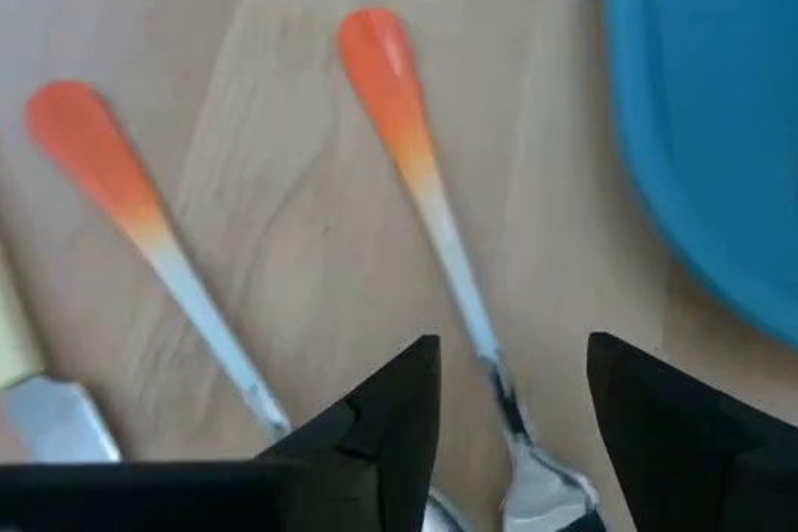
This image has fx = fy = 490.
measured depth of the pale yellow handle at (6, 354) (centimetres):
12.3
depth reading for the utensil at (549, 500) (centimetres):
11.8
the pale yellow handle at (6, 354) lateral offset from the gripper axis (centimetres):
12.6 to the left
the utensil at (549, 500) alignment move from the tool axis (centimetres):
1.0 to the right, then 3.8 down
